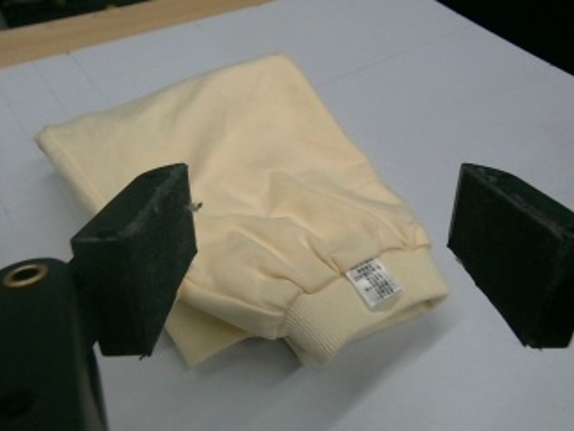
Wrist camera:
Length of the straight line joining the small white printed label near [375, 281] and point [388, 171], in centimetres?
12.1
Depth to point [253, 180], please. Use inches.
8.8
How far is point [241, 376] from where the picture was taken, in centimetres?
18.6
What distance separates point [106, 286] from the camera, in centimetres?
7.4
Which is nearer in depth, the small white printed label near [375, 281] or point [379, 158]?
small white printed label near [375, 281]
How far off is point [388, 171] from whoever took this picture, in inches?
11.0
